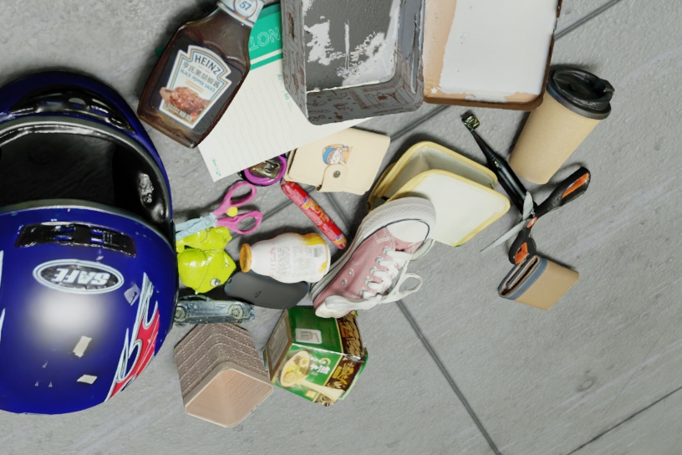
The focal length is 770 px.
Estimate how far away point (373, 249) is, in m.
0.934
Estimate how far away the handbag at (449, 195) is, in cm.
100.6
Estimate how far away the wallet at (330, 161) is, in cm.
91.3
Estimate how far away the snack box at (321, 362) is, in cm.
106.3
